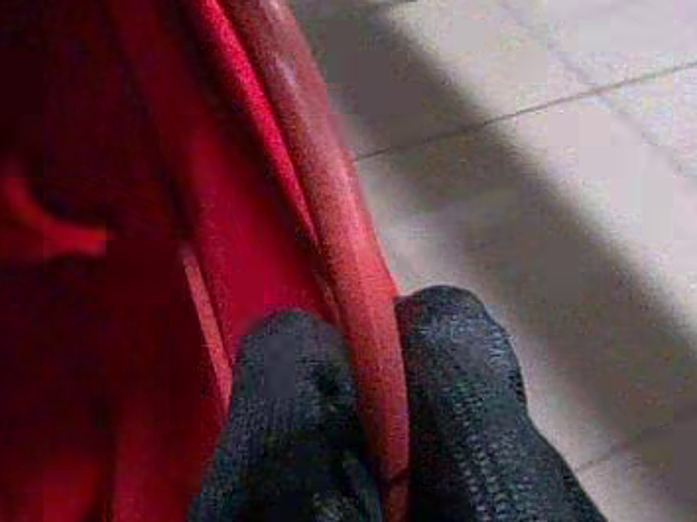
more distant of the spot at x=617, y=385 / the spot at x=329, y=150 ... The spot at x=617, y=385
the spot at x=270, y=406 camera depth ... 7 cm
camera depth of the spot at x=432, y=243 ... 106 cm
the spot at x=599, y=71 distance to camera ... 134 cm
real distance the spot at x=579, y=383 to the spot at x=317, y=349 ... 94 cm
